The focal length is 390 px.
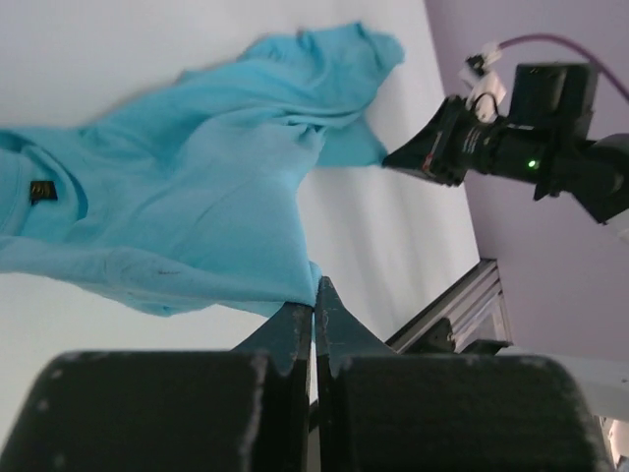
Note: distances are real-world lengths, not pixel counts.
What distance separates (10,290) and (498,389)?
1.289ft

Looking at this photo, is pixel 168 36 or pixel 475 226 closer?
pixel 168 36

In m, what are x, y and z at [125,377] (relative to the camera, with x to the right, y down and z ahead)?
(-0.017, 0.012, 0.033)

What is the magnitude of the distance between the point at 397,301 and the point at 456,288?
0.180 metres

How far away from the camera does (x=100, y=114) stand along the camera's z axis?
14.06 inches

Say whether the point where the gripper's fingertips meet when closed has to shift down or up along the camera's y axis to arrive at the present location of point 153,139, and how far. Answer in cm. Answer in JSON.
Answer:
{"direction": "up", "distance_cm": 11.3}

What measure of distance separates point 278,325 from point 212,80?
37.5 cm

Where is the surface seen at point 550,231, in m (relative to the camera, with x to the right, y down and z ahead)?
(0.443, -0.014, 0.724)

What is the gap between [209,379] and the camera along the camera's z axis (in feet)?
0.109

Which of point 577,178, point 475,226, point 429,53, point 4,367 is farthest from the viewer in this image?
point 475,226

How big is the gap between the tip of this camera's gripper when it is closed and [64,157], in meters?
0.274

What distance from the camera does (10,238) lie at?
27.8 centimetres

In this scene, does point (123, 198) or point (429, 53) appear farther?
point (429, 53)

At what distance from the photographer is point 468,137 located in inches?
17.38

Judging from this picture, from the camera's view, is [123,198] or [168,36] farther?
[168,36]

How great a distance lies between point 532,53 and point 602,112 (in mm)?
147

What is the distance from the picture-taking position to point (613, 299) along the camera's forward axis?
690mm

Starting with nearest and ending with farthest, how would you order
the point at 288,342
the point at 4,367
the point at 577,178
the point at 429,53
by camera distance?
the point at 288,342, the point at 4,367, the point at 577,178, the point at 429,53

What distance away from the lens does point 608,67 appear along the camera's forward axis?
1.874 ft

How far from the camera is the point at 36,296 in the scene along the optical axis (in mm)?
327

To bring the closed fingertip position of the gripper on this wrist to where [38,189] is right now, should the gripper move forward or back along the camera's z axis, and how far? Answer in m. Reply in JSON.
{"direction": "forward", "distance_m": 0.146}

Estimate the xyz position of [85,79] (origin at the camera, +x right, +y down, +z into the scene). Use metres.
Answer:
(-0.214, -0.147, 0.349)

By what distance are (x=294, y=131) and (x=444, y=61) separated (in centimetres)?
44.3

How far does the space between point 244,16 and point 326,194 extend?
0.240 metres

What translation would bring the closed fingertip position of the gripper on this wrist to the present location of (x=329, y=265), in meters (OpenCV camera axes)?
(0.018, 0.020, 0.387)

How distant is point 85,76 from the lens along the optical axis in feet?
1.146

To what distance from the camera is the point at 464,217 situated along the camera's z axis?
2.492 feet
